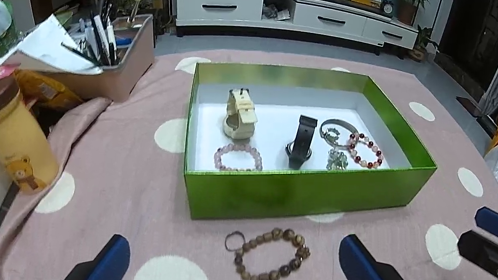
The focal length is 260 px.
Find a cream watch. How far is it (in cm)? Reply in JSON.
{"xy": [240, 115], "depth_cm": 29.5}
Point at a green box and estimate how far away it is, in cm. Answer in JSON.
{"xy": [301, 190], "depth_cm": 23.2}
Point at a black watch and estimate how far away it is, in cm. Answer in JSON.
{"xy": [301, 142], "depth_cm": 27.6}
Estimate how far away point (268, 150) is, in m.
0.333
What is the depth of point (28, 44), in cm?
31.3
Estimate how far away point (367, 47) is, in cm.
182.3
